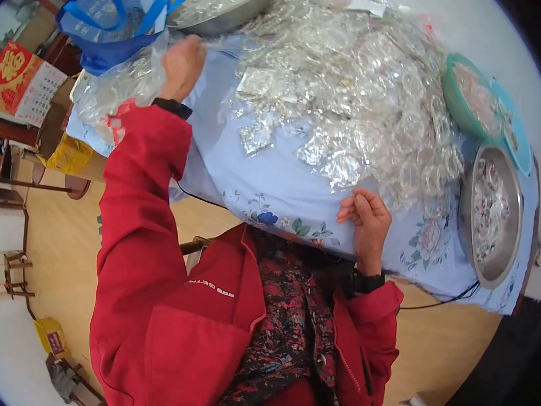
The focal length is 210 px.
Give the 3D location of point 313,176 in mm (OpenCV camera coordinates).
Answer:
(79, -49, 376)

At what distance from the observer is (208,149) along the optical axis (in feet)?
1.280

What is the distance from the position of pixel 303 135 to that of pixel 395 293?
348mm

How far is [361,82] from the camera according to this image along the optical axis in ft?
0.994

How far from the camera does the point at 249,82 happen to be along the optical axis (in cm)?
36.6

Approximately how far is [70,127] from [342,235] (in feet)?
3.086

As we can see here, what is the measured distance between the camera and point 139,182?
0.257 m

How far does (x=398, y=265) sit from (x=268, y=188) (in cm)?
31.1

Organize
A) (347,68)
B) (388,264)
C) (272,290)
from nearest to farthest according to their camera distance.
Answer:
(272,290) < (347,68) < (388,264)

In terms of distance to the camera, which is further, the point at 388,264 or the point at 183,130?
the point at 388,264

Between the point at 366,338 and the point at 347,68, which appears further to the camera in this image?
the point at 347,68

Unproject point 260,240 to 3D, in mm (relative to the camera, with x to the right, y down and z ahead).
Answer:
(-24, 93, 514)

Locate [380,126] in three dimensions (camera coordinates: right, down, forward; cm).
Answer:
(19.9, -13.4, 31.6)

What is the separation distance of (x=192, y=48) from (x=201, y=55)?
0.027 m

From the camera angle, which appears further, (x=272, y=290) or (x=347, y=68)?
(x=347, y=68)

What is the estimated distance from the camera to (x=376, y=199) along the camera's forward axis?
1.012 ft

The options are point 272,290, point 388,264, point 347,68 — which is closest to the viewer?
point 272,290

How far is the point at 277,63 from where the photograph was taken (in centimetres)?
35.6

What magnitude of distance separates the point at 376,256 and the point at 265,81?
380 millimetres

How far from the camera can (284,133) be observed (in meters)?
0.379

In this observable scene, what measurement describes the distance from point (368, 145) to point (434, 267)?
1.058 feet

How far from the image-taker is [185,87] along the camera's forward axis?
0.285 metres

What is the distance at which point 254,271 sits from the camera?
0.932 feet
